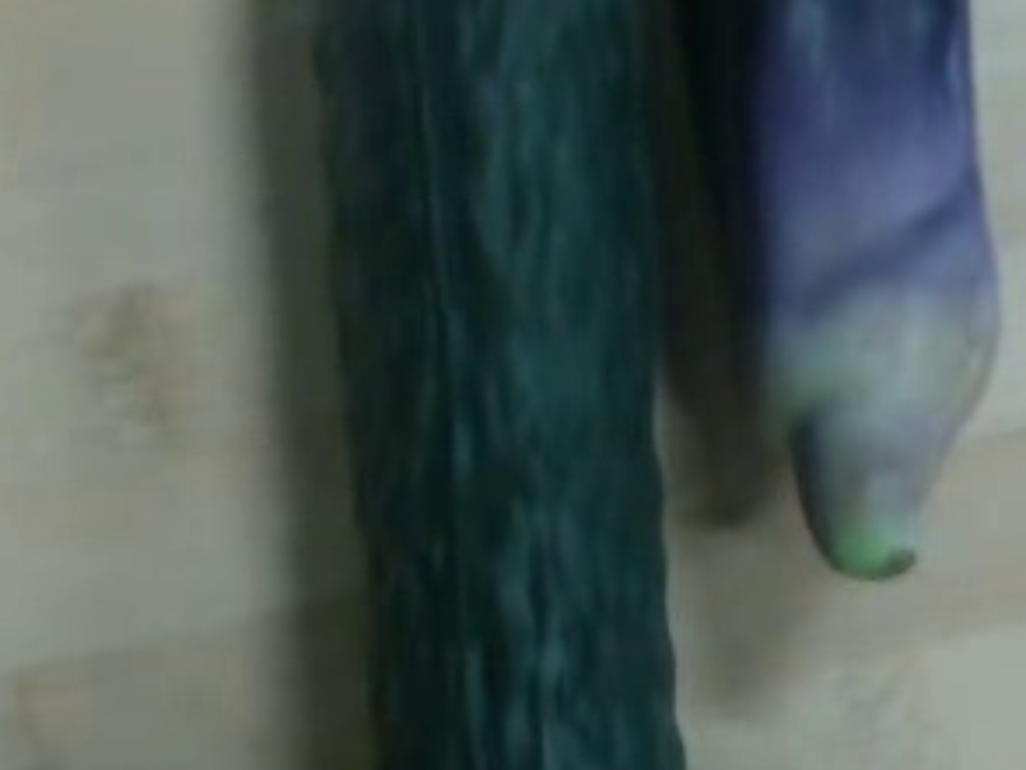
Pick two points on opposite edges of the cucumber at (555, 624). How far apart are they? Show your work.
Real size ≈ 3.3 cm
Edge pixels: (368, 638), (668, 617)
Size in the image = √((668 − 368)² + (638 − 617)²) = 301 px
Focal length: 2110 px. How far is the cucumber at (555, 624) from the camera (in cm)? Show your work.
Distance = focal length × real size / size in the image = 2110 × 3.3 / 301 = 23.1 cm
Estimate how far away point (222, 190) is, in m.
0.28
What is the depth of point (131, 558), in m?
0.27
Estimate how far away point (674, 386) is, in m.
0.27
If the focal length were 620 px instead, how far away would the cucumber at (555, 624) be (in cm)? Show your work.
Distance = focal length × real size / size in the image = 620 × 3.3 / 301 = 6.8 cm
